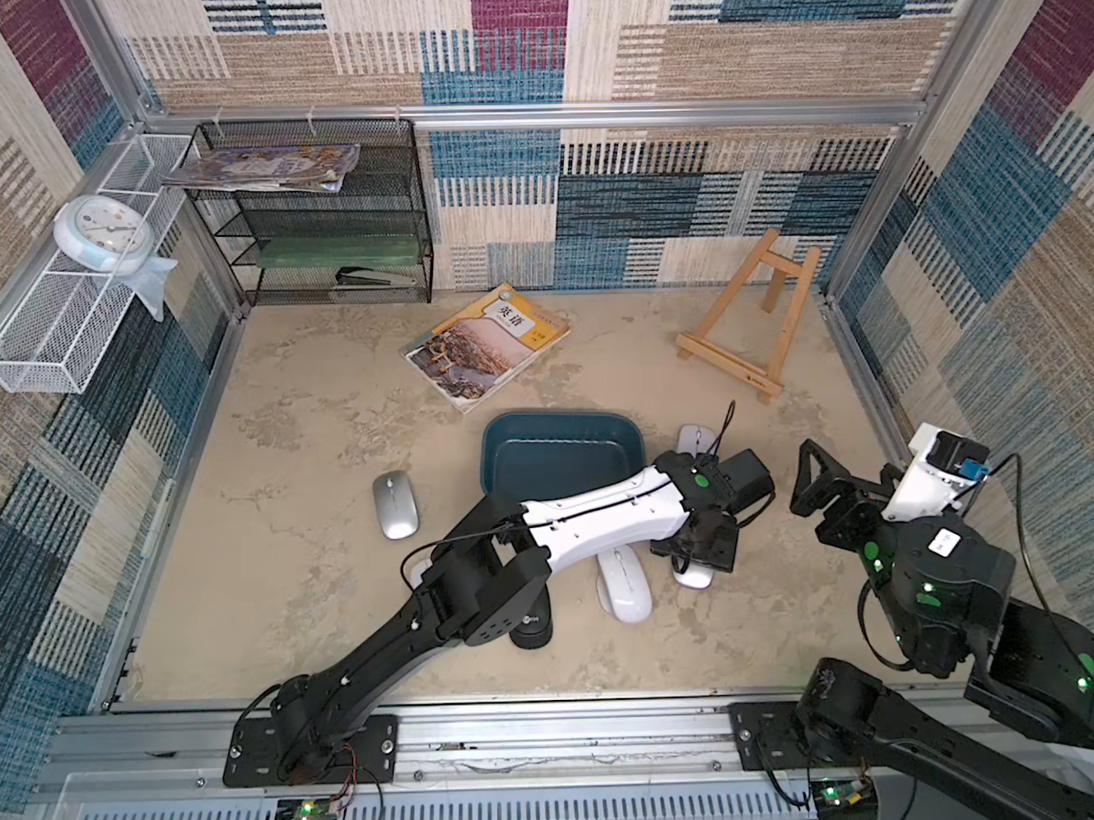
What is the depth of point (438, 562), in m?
0.61
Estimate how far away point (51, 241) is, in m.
0.74
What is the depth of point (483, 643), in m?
0.58
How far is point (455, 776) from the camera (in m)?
0.73
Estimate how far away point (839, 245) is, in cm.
118.5
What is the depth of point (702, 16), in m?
0.86
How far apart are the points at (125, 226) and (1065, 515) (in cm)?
120.7
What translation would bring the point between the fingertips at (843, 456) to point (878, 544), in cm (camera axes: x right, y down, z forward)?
-2.5, 5.9, -10.6
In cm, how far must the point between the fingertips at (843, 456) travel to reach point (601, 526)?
26.8
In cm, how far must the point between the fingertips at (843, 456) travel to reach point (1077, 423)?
33.3
